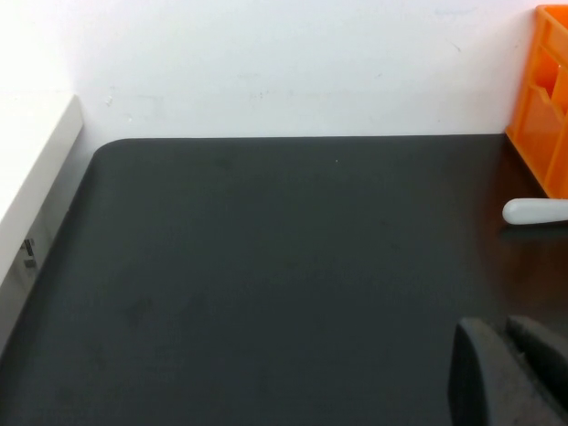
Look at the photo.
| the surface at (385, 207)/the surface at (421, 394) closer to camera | The surface at (421, 394). |
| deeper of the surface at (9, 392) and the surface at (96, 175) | The surface at (96, 175). |
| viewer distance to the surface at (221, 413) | 31.9 centimetres. |
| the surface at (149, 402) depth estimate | 32.5 centimetres. |
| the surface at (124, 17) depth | 50.4 centimetres. |
